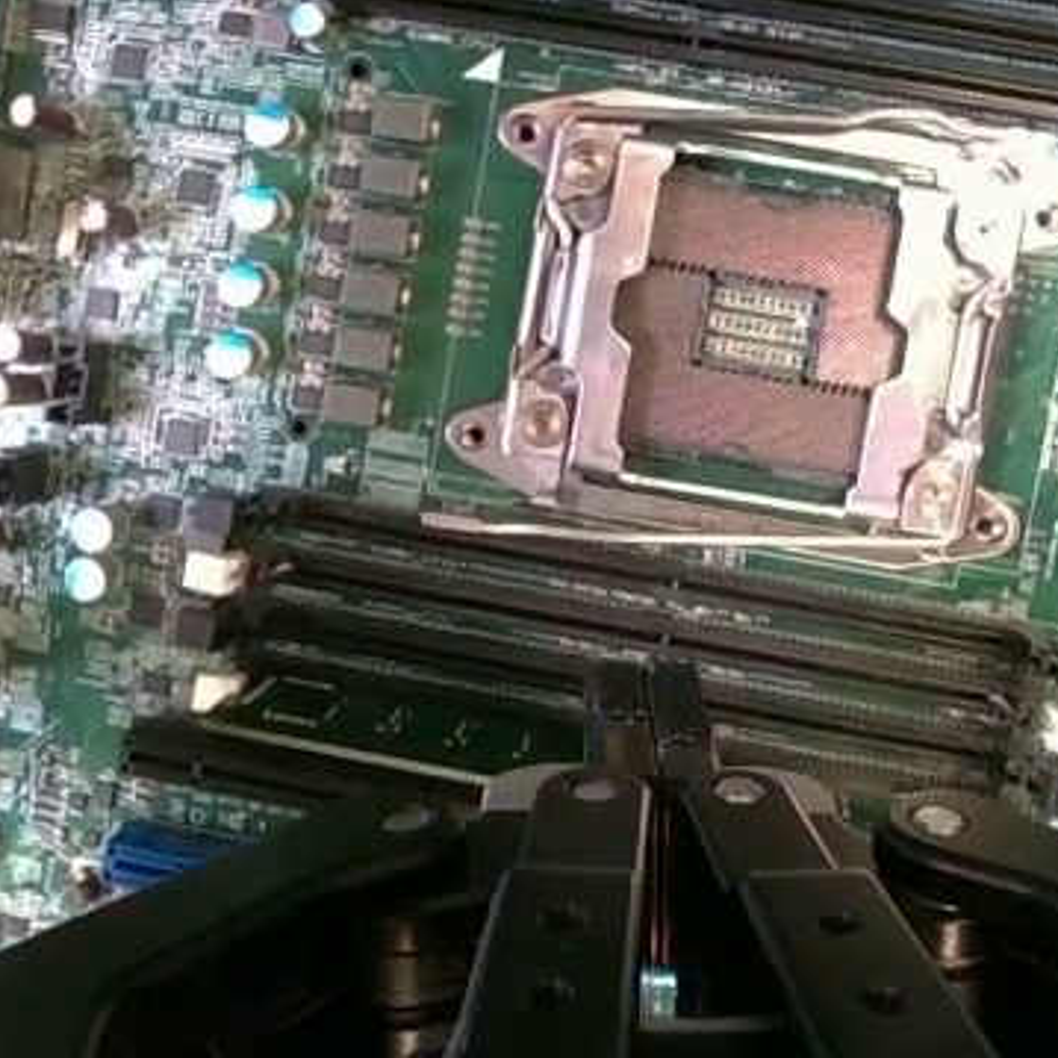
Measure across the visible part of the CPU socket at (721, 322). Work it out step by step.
True size ~ 8.3 cm
Endpoints: (525, 309), (998, 341)
Size in pixels = sqrt((998 - 525)**2 + (341 - 309)**2) = 474 px
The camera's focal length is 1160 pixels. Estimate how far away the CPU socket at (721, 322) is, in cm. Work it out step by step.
Distance from the camera = focal length * true size / size in pixels = 1160 * 8.3 / 474 = 20.3 cm
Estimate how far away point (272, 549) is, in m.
0.210
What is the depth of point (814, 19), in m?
0.202
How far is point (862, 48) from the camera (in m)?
0.203
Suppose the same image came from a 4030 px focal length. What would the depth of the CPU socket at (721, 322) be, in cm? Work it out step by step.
Distance from the camera = focal length * true size / size in pixels = 4030 * 8.3 / 474 = 70.6 cm
